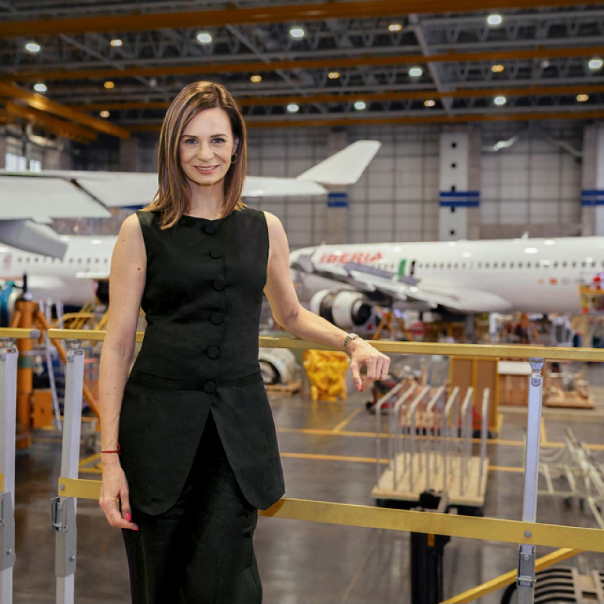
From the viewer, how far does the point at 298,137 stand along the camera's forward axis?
37.5 meters

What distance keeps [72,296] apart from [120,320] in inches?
934

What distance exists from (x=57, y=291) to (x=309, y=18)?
1220cm

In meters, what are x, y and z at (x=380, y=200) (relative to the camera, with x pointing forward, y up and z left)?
(36.22, 5.12, -3.93)

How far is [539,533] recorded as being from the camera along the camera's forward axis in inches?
92.8

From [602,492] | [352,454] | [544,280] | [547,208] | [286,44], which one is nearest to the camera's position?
[602,492]

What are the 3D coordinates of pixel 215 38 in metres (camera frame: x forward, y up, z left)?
(26.17, 9.56, 3.14)

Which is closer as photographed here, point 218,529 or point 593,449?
point 218,529

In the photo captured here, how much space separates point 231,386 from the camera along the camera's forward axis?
215 cm

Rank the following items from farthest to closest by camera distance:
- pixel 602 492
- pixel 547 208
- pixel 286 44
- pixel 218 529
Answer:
pixel 547 208
pixel 286 44
pixel 602 492
pixel 218 529

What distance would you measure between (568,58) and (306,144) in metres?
13.9

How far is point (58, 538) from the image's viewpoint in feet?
9.12

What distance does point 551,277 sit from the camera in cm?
2072

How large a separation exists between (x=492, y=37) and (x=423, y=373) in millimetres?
16865

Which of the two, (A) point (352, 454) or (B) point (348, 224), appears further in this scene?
(B) point (348, 224)

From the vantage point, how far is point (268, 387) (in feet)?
50.0

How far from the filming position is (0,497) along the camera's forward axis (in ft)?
9.36

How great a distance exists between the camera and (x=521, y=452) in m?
10.3

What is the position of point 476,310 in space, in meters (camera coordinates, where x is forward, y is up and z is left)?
(22.34, -0.28, -5.41)

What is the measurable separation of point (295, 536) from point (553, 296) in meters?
16.2

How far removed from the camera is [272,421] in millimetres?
2250

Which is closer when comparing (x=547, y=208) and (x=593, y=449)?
(x=593, y=449)

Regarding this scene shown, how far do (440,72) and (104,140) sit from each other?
64.6ft
